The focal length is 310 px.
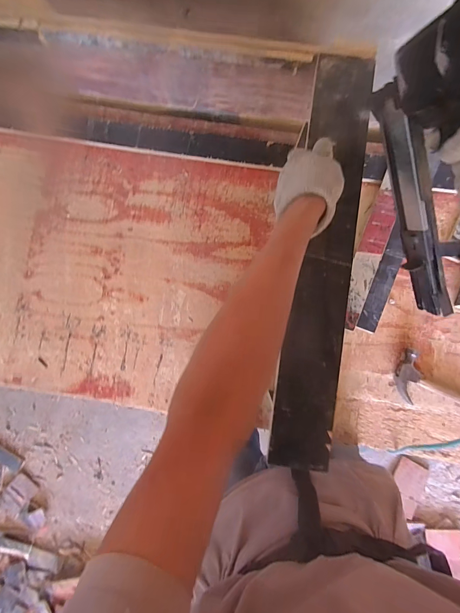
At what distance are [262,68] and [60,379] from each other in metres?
0.811

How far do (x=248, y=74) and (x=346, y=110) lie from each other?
0.564ft

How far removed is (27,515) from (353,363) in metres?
1.514

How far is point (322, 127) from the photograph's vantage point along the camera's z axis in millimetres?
428

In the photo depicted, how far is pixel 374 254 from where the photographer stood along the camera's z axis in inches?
30.49

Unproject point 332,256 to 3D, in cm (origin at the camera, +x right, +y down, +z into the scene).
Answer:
(13.9, -6.8, 41.9)

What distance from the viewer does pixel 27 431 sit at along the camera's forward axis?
138.4 cm

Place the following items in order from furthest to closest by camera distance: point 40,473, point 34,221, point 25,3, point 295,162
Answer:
1. point 40,473
2. point 34,221
3. point 25,3
4. point 295,162

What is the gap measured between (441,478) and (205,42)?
1.774 meters

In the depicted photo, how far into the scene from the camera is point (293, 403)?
0.416 metres

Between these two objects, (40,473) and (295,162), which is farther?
(40,473)

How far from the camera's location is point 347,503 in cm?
43.6

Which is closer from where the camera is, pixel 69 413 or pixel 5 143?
pixel 5 143

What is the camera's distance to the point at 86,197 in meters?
0.836

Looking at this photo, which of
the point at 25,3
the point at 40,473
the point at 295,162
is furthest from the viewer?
the point at 40,473

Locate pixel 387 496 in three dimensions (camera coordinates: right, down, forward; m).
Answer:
(0.231, 0.279, 0.455)

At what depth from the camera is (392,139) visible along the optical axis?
37.1 cm

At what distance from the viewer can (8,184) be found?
33.25 inches

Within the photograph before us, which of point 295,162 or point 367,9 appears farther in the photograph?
point 367,9

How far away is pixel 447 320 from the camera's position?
784 millimetres

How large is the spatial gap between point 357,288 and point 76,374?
755mm

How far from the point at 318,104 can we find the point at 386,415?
71.2 centimetres

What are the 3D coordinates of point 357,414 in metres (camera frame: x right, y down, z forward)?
(0.324, 0.275, 0.785)
